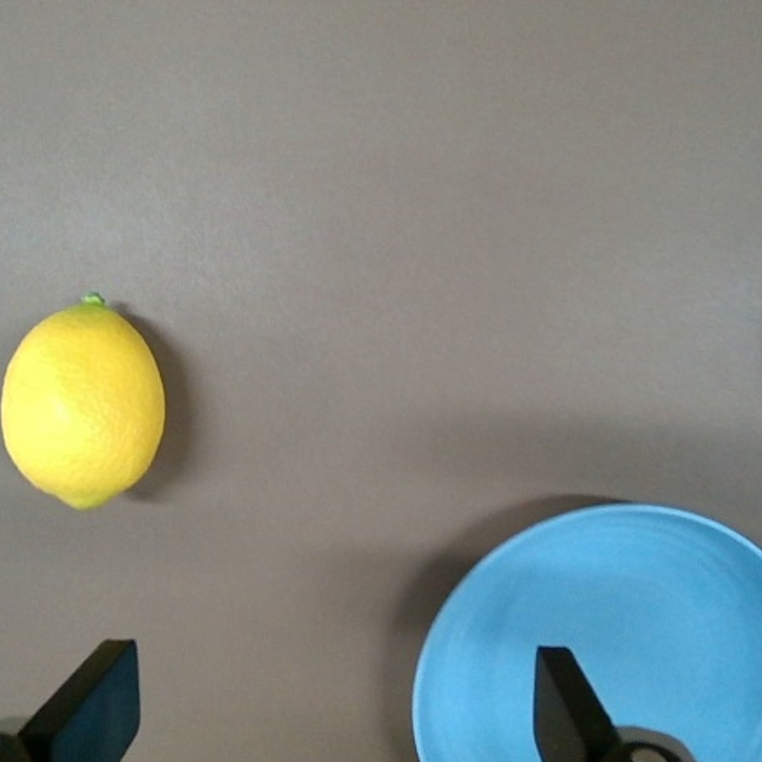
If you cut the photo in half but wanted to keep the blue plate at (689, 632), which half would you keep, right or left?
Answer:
right
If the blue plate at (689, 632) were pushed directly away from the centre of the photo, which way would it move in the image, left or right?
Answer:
right
